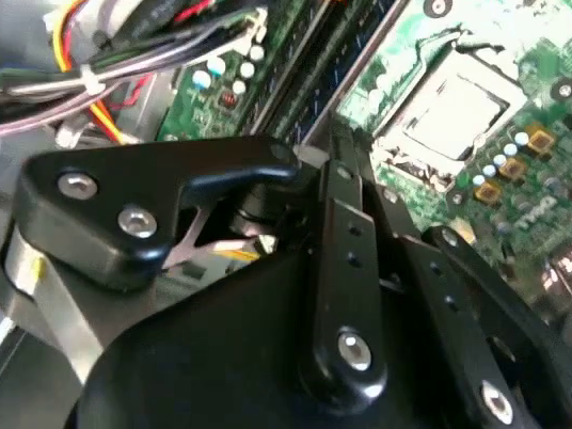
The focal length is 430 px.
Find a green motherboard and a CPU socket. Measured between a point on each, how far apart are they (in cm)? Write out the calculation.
Green motherboard: at (501, 14), depth ~ 17.3 cm
CPU socket: at (463, 100), depth ~ 19.1 cm
Offset across the image ~ 3.4 cm
Depth offset = 19.1 - 17.3 = 1.8 cm
Total distance = sqrt(offset across the image**2 + depth offset**2) = sqrt(3.4**2 + 1.8**2) = 3.8 cm
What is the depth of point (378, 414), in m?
0.062
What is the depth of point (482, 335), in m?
0.079
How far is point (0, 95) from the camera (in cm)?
12.1
